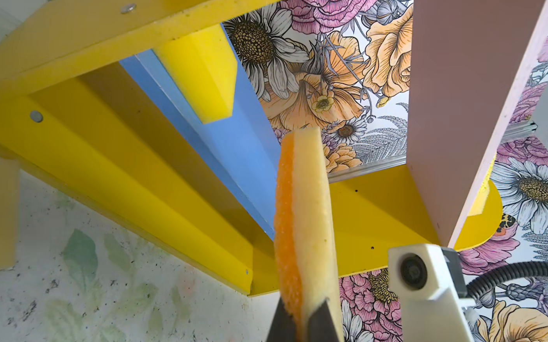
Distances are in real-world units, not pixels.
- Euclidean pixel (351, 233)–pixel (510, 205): 60 cm
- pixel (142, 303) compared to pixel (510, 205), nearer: pixel (142, 303)
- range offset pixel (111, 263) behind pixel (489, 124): 6 cm
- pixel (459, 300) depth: 16 cm
